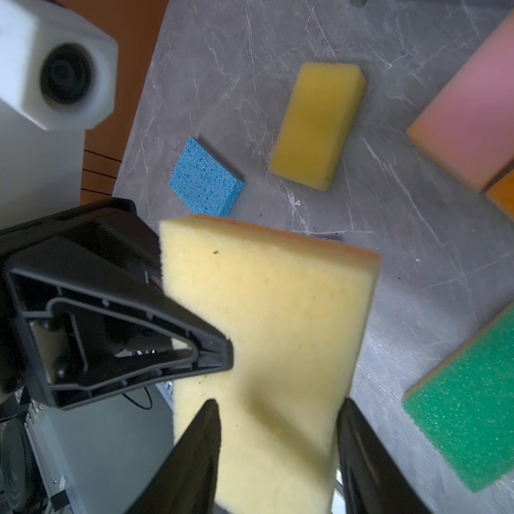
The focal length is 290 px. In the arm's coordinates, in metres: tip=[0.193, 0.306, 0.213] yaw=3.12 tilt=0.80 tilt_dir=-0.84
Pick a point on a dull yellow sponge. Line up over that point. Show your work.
Dull yellow sponge: pixel (316, 125)
Where the gripper would land: (279, 410)
Error right in the picture ≈ -0.069 m (measured parallel to the ground, though from here the point appears right of the landing spot)
Error up in the picture ≈ 0.183 m
Picture right, in the arm's axes = (cos(yaw), sin(yaw)) = (cos(3.12), sin(3.12)) = (-1.000, 0.022)
Picture up, in the arm's axes = (-sin(yaw), cos(yaw)) = (-0.022, -1.000)
Move = error right × picture right + error up × picture up = -0.069 × (-1.000, 0.022) + 0.183 × (-0.022, -1.000) = (0.065, -0.185) m
Goal = tip + move = (0.193, 0.306) + (0.065, -0.185) = (0.258, 0.121) m
Distance to move = √(0.065² + (-0.185)²) = 0.196 m
Lined up before the move (within 0.02 m)? 0.196 ≥ 0.02, so no
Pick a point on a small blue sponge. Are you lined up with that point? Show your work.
Small blue sponge: pixel (205, 177)
Where the gripper would land: (279, 410)
Error right in the picture ≈ -0.242 m
Error up in the picture ≈ 0.168 m
Picture right, in the arm's axes = (cos(yaw), sin(yaw)) = (cos(3.12), sin(3.12)) = (-1.000, 0.022)
Picture up, in the arm's axes = (-sin(yaw), cos(yaw)) = (-0.022, -1.000)
Move = error right × picture right + error up × picture up = -0.242 × (-1.000, 0.022) + 0.168 × (-0.022, -1.000) = (0.238, -0.173) m
Goal = tip + move = (0.193, 0.306) + (0.238, -0.173) = (0.431, 0.133) m
Distance to move = √(0.238² + (-0.173)²) = 0.294 m
Lined up (within 0.02 m)? 0.294 ≥ 0.02, so no
